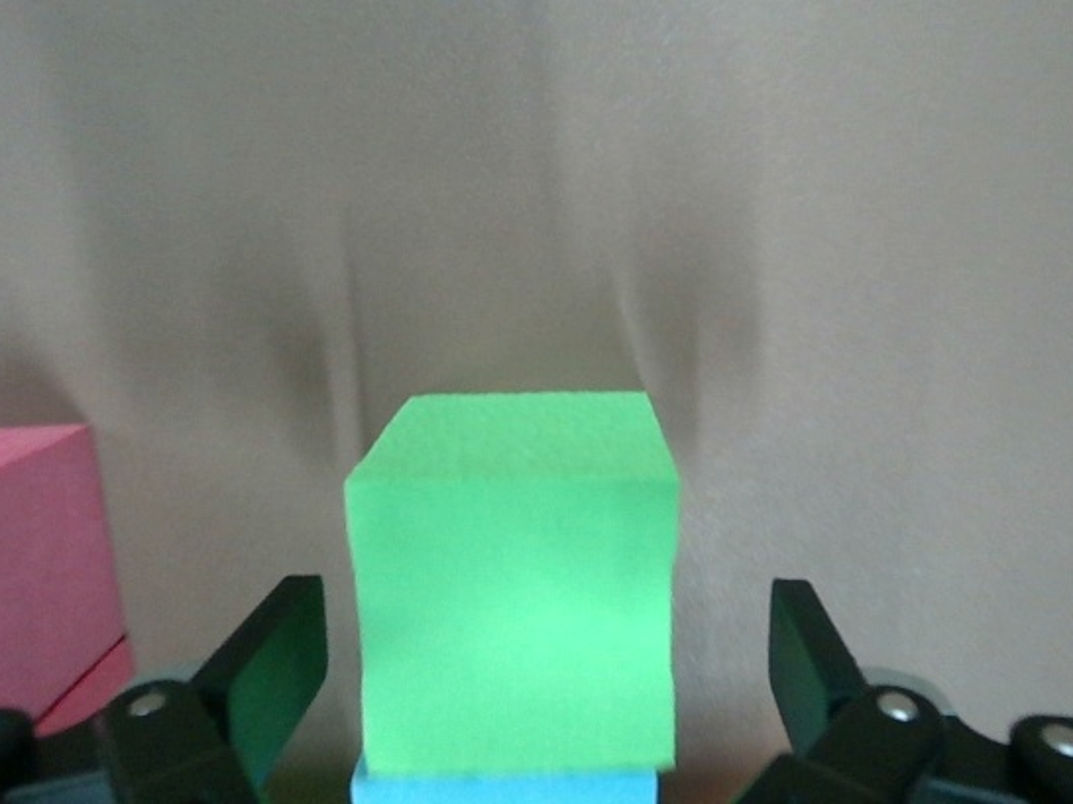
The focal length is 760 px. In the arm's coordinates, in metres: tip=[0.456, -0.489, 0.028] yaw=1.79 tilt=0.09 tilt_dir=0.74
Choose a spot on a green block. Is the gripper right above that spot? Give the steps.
Green block: pixel (511, 598)
Spot straight below the gripper: (547, 628)
Offset right in the picture ≈ -0.005 m
Offset up in the picture ≈ 0.026 m
Picture right, in the arm's axes = (cos(yaw), sin(yaw)) = (cos(1.79), sin(1.79)) = (-0.217, 0.976)
Picture up, in the arm's axes = (-sin(yaw), cos(yaw)) = (-0.976, -0.217)
Move = offset right × picture right + offset up × picture up = -0.005 × (-0.217, 0.976) + 0.026 × (-0.976, -0.217) = (-0.024, -0.011) m
Goal = tip + move = (0.456, -0.489) + (-0.024, -0.011) = (0.432, -0.500) m
Distance to move = √((-0.024)² + (-0.011)²) = 0.026 m
Lined up (within 0.02 m)? 0.026 ≥ 0.02, so no
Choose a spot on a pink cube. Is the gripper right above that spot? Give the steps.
Pink cube: pixel (30, 569)
Spot straight below the gripper: (547, 628)
Offset right in the picture ≈ -0.114 m
Offset up in the picture ≈ 0.013 m
Picture right, in the arm's axes = (cos(yaw), sin(yaw)) = (cos(1.79), sin(1.79)) = (-0.217, 0.976)
Picture up, in the arm's axes = (-sin(yaw), cos(yaw)) = (-0.976, -0.217)
Move = offset right × picture right + offset up × picture up = -0.114 × (-0.217, 0.976) + 0.013 × (-0.976, -0.217) = (0.012, -0.114) m
Goal = tip + move = (0.456, -0.489) + (0.012, -0.114) = (0.468, -0.603) m
Distance to move = √(0.012² + (-0.114)²) = 0.115 m
Lined up (within 0.02 m)? 0.115 ≥ 0.02, so no
